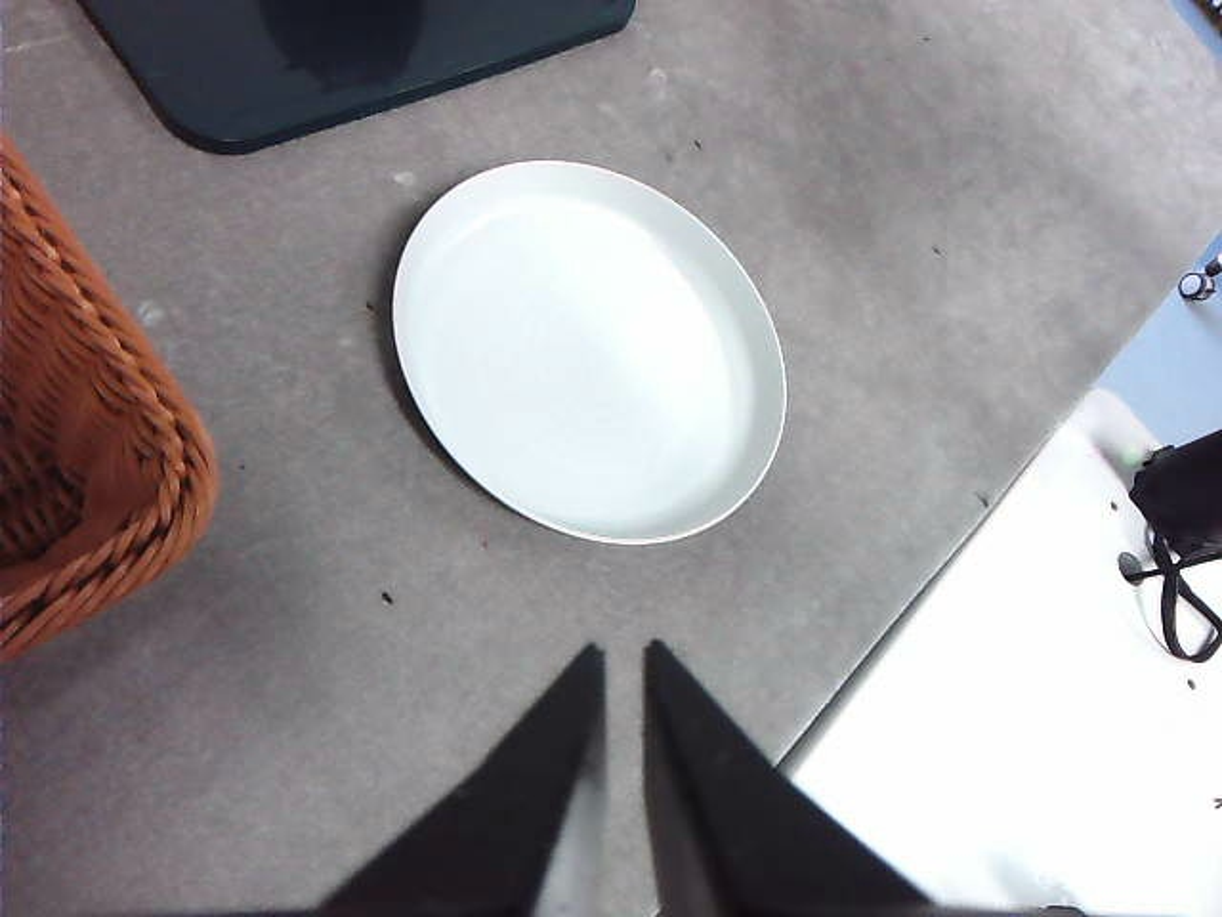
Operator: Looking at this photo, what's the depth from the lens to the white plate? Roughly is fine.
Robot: 40 cm.
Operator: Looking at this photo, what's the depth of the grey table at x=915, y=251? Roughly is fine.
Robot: 53 cm.
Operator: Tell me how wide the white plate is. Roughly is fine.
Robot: 19 cm.
